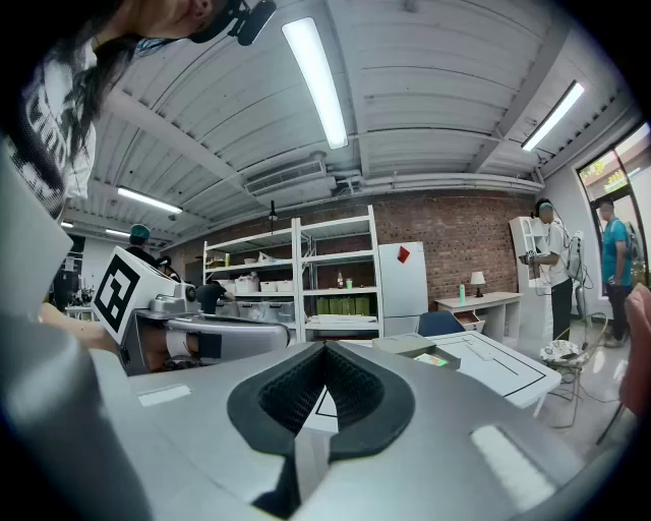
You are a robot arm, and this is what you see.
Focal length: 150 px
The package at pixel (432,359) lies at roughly 0.47 m from the camera.
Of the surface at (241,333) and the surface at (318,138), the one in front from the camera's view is the surface at (241,333).
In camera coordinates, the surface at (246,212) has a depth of 3.03 m.
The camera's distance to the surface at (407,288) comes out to 1.64 m.
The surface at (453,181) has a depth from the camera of 1.83 m.
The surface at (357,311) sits 1.94 m from the camera.
